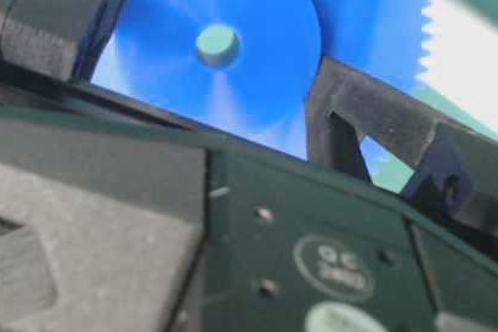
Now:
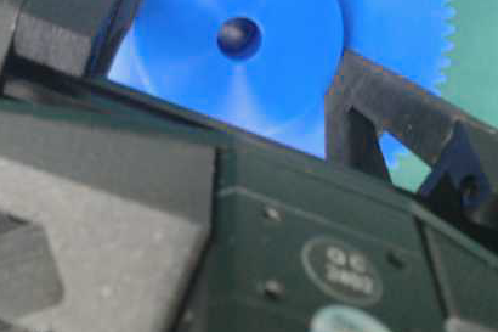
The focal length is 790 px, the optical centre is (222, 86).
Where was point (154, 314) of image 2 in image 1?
moved
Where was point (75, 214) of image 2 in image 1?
moved
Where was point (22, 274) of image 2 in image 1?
moved
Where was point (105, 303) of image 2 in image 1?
moved
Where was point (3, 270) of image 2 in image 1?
moved
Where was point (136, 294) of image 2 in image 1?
moved
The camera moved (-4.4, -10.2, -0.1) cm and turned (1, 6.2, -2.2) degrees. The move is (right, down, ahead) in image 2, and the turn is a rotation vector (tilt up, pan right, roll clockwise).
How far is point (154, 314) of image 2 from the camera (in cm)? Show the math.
Same point in image 1: it moved, so can't triangulate
Depth ≈ 9.1 cm
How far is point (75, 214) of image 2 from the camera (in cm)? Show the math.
Same point in image 1: it moved, so can't triangulate
Depth ≈ 9.2 cm
